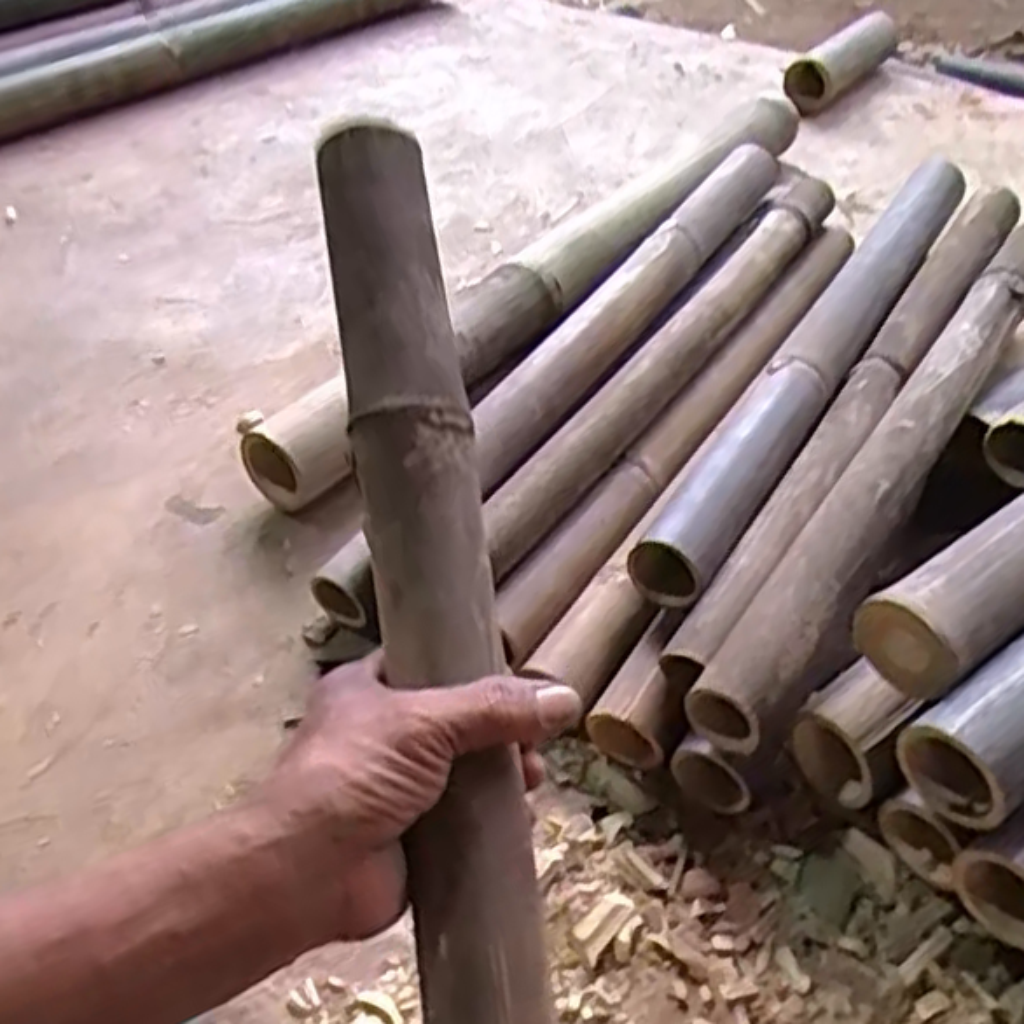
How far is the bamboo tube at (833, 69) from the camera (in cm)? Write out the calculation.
Endpoints: (789, 100), (893, 20)
Actual span ~ 18.7 cm
Span in pixels = sqrt((893 - 789)**2 + (100 - 20)**2) = 131 px
Focal length ~ 1080 px
Depth = focal length * actual span / span in pixels = 1080 * 18.7 / 131 = 154.2 cm
